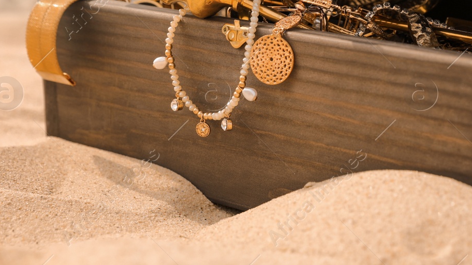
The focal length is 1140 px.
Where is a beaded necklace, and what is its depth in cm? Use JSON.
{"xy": [238, 92], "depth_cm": 63.2}
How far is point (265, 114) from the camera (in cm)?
63.5
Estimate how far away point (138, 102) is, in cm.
69.2
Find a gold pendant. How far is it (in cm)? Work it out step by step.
Pixel: (274, 53)
Opposite edges: (263, 82), (289, 16)
Apparent size = sqrt((289 - 263)**2 + (82 - 16)**2) = 71 px
Real size ~ 3.9 cm
Distance = focal length * real size / apparent size = 1140 * 3.9 / 71 = 62.6 cm
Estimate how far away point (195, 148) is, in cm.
67.3
